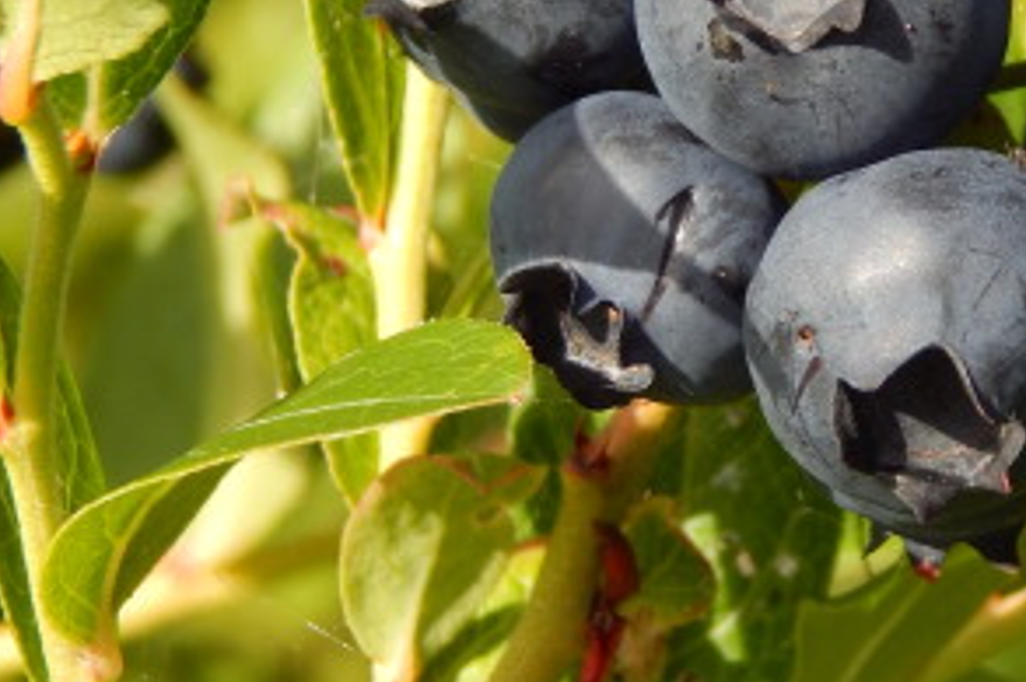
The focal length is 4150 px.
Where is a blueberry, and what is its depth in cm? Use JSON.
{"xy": [936, 341], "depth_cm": 14.3}
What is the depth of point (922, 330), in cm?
14.3
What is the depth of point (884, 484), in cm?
14.7
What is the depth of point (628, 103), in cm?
15.3
